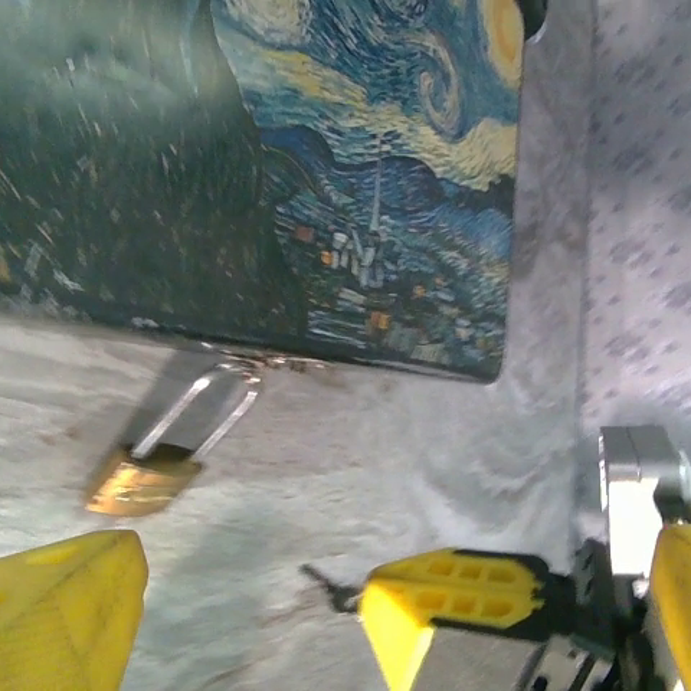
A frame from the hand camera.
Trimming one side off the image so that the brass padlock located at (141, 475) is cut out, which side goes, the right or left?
Left
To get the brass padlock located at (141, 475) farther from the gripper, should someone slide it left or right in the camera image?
Left
